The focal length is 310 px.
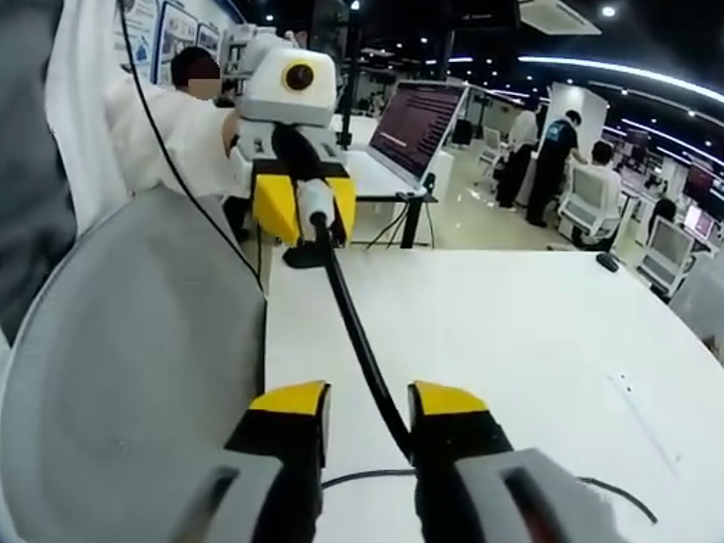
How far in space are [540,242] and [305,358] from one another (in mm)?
3264

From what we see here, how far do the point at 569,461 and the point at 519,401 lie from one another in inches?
4.99

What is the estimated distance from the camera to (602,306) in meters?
0.600

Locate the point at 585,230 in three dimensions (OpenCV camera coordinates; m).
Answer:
(1.997, -0.332, 2.157)

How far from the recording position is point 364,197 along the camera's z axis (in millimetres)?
572

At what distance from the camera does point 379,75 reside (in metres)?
4.262

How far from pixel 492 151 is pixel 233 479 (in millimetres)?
4935

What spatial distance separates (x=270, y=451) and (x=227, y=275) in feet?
1.225

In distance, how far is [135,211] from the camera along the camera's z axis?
240 millimetres

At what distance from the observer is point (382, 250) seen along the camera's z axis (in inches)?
27.06

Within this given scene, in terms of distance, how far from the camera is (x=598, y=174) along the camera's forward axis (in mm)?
1855

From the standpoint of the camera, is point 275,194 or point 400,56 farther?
point 400,56

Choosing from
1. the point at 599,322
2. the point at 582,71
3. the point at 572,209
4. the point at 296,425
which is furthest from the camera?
the point at 582,71

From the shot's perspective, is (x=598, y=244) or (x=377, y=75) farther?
(x=377, y=75)

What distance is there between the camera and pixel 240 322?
39.7 centimetres

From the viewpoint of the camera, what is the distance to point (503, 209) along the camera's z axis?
12.062 feet

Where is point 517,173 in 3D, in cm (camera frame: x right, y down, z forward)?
(207.8, -128.9, 350.1)
